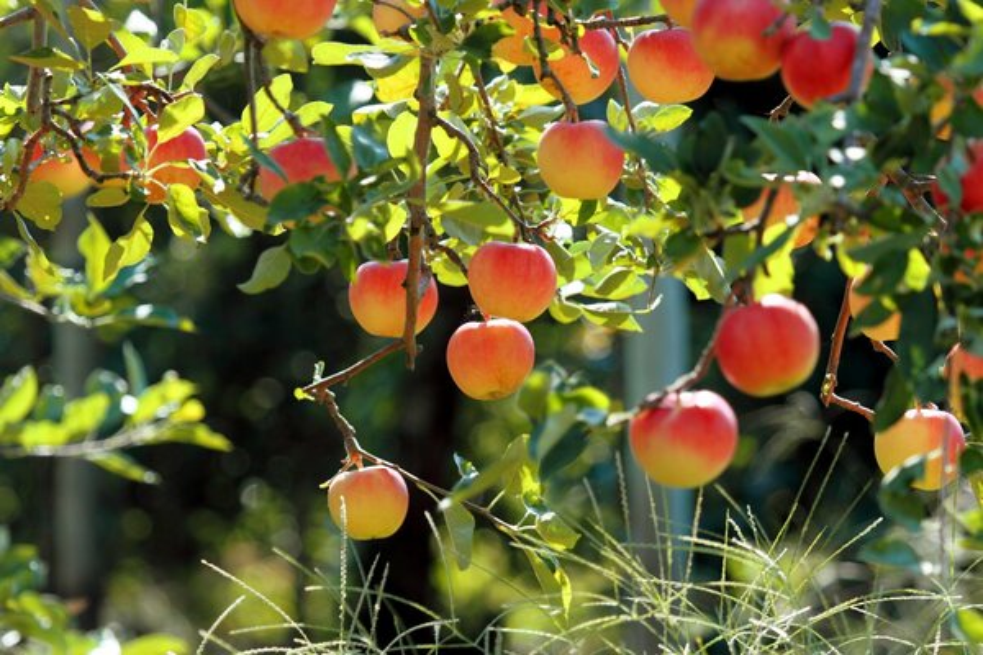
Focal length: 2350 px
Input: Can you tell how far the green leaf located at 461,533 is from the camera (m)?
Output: 2.139 m
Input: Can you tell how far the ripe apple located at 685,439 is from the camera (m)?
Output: 1.713 m
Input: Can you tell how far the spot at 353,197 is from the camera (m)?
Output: 1.852 m
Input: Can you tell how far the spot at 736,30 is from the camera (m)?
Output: 1.719 m
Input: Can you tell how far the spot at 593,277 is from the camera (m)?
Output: 2.319 m
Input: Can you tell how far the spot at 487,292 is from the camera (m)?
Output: 2.081 m
